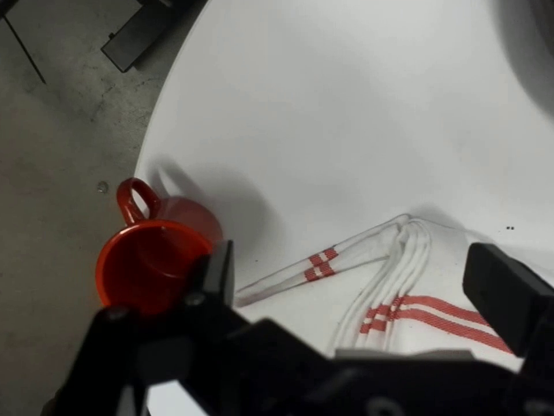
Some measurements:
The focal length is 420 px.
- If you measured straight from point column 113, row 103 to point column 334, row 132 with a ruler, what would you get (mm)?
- about 869 millimetres
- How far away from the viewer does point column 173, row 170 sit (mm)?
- about 353 millimetres
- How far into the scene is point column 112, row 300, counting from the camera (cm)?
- about 30.4 centimetres
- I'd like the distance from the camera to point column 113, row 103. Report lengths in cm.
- about 105.8 centimetres
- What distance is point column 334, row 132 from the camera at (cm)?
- about 34.9 centimetres
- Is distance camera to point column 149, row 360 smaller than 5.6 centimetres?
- no
